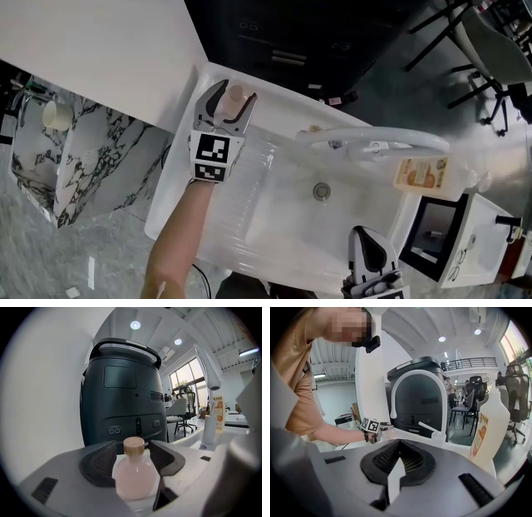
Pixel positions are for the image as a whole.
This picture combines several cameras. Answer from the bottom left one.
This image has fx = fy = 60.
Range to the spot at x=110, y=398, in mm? I'd estimate 254 millimeters.
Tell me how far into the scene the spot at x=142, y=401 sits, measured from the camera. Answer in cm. About 30.6 centimeters from the camera.
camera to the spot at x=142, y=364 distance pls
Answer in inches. Looks like 12.7 inches.
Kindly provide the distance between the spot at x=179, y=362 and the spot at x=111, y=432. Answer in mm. It comes to 6325 millimeters.
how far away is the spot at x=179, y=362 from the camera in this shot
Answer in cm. Close to 340.1 centimeters.
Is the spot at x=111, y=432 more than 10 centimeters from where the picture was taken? Yep.
